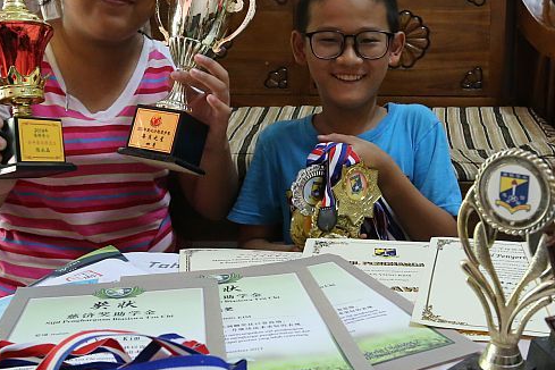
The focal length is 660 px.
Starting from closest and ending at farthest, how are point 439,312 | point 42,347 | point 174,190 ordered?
1. point 42,347
2. point 439,312
3. point 174,190

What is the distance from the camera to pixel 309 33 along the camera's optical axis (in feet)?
3.67

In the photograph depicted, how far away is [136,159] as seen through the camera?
1.10m

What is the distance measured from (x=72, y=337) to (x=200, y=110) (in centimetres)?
54

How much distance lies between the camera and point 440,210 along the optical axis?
1094mm

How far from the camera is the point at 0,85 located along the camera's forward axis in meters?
0.93

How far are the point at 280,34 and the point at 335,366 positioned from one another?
146 cm

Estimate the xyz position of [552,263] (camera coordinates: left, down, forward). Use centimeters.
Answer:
(-19, 5, 43)

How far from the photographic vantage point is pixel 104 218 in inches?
44.0

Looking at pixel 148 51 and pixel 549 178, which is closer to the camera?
pixel 549 178

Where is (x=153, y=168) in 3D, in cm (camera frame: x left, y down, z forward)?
(21, -3, 116)

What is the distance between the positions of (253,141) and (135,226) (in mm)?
422

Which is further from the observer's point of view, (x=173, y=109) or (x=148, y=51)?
(x=148, y=51)

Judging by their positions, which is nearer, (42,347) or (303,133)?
(42,347)

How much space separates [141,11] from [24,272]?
17.9 inches

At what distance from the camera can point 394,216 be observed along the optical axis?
3.57 feet

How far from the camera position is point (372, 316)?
2.26 ft

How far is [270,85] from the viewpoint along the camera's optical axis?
1.94 metres

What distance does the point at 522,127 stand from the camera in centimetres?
159

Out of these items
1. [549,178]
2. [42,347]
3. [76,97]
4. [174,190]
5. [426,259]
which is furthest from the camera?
[174,190]

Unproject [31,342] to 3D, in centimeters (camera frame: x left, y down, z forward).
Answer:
(23, 15, 63)

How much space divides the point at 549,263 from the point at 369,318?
269 mm

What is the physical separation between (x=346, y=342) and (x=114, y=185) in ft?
2.02
